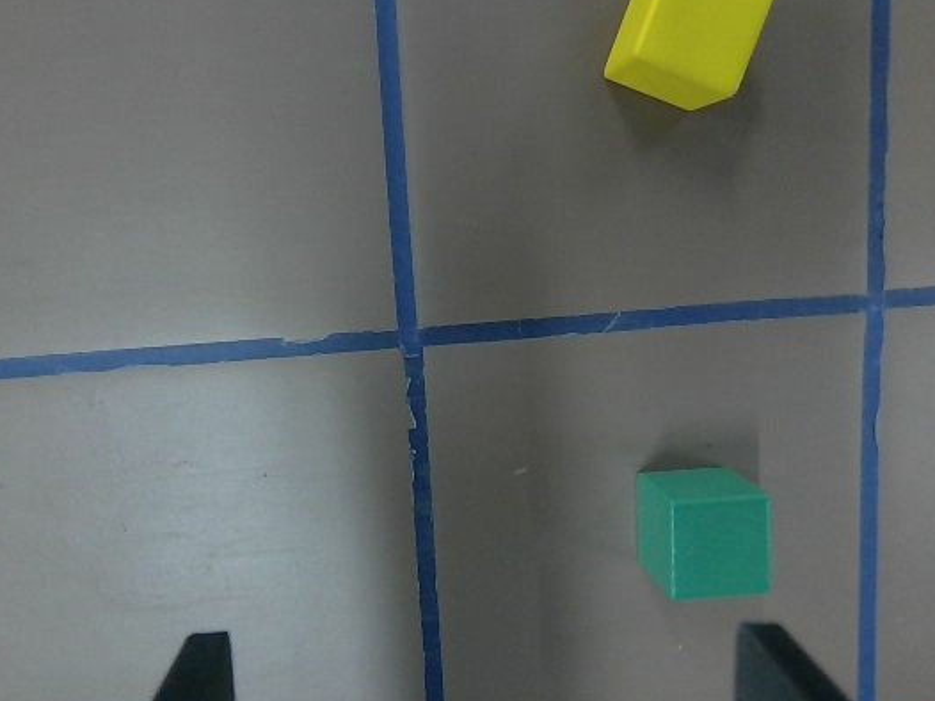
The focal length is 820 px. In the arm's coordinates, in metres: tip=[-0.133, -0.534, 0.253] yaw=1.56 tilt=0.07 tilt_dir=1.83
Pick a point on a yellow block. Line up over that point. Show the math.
Yellow block: pixel (695, 16)
Spot straight below the gripper: (405, 417)
Gap right in the image ≈ 0.124 m
Gap up in the image ≈ 0.179 m
Image right, in the arm's axes = (cos(yaw), sin(yaw)) = (cos(1.56), sin(1.56)) = (0.011, 1.000)
Image up, in the arm's axes = (-sin(yaw), cos(yaw)) = (-1.000, 0.011)
Move = gap right × image right + gap up × image up = 0.124 × (0.011, 1.000) + 0.179 × (-1.000, 0.011) = (-0.178, 0.126) m
Goal = tip + move = (-0.133, -0.534) + (-0.178, 0.126) = (-0.311, -0.408) m
Length of the move = √((-0.178)² + 0.126²) = 0.218 m
Lined up before the move (within 0.02 m)? 0.218 ≥ 0.02, so no
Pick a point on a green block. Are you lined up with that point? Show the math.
Green block: pixel (703, 516)
Spot straight below the gripper: (405, 417)
Gap right in the image ≈ 0.134 m
Gap up in the image ≈ -0.042 m
Image right, in the arm's axes = (cos(yaw), sin(yaw)) = (cos(1.56), sin(1.56)) = (0.011, 1.000)
Image up, in the arm's axes = (-sin(yaw), cos(yaw)) = (-1.000, 0.011)
Move = gap right × image right + gap up × image up = 0.134 × (0.011, 1.000) + (-0.042) × (-1.000, 0.011) = (0.043, 0.134) m
Goal = tip + move = (-0.133, -0.534) + (0.043, 0.134) = (-0.090, -0.400) m
Length of the move = √(0.043² + 0.134²) = 0.141 m
Lined up (within 0.02 m)? 0.141 ≥ 0.02, so no
